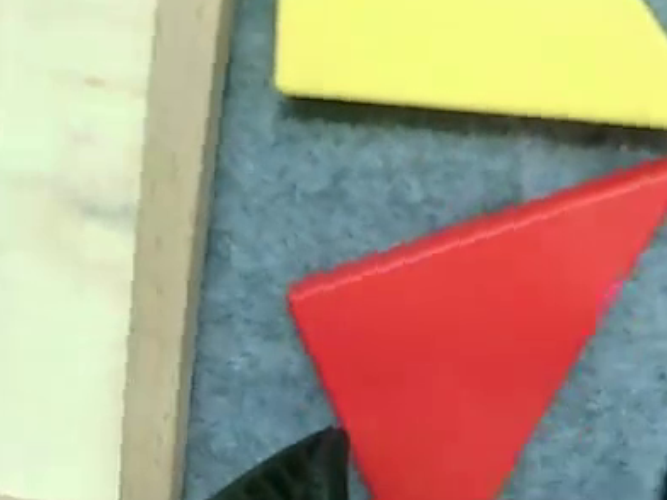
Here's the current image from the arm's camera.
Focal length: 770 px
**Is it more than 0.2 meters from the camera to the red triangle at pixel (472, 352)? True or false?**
false

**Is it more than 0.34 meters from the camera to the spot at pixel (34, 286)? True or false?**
false

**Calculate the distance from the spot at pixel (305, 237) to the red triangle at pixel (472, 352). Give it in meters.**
Looks like 0.035 meters.

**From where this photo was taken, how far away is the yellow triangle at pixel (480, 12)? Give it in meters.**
That's 0.115 meters.

